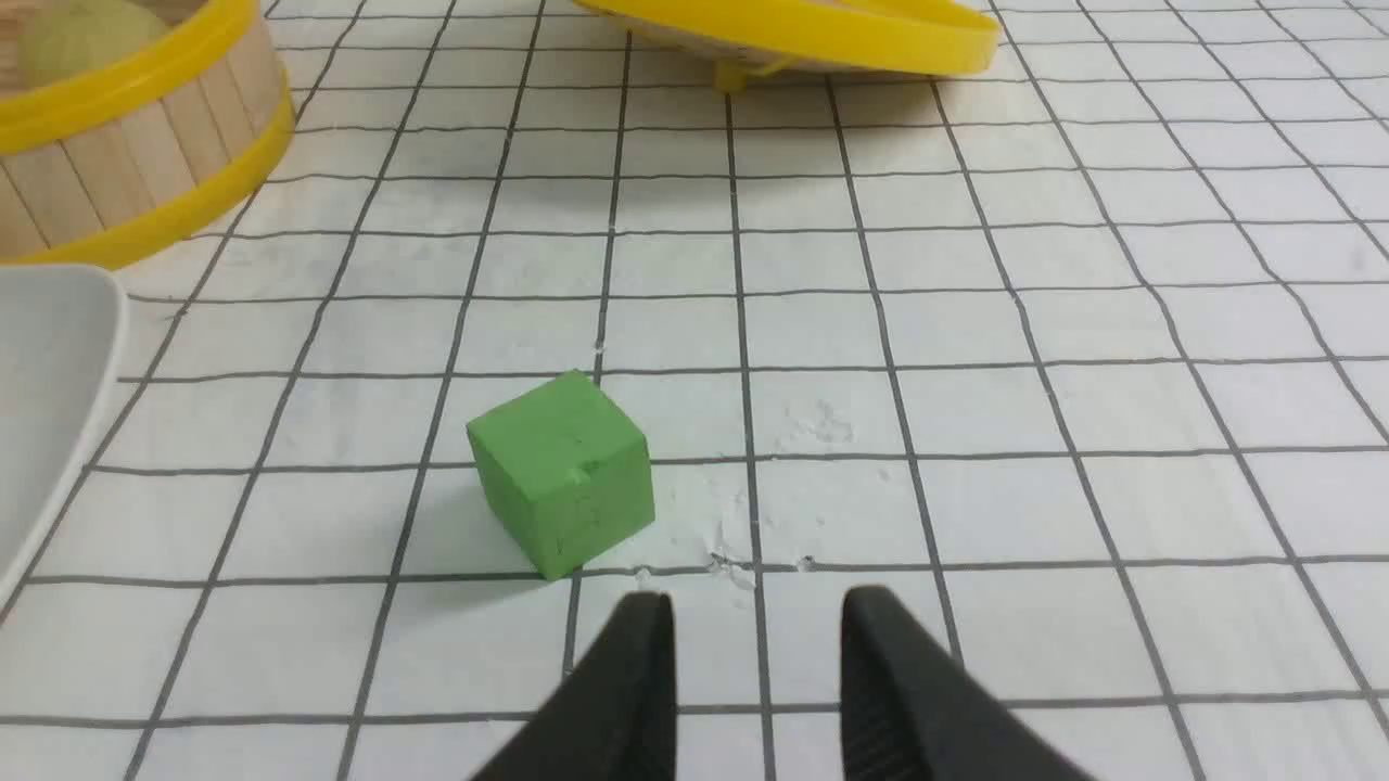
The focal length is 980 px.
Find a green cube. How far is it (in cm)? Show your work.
Position in the image: (562, 471)
Opposite edges: (520, 396), (614, 546)
Size in pixels = √((614 − 520)² + (546 − 396)²) = 177 px
Actual size ≈ 4.7 cm
Distance = focal length × actual size / size in pixels = 980 × 4.7 / 177 = 26.0 cm
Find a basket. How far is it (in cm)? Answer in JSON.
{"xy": [142, 152], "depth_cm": 34.7}
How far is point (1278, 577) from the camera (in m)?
0.260
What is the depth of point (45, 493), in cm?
26.4
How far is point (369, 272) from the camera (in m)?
0.358
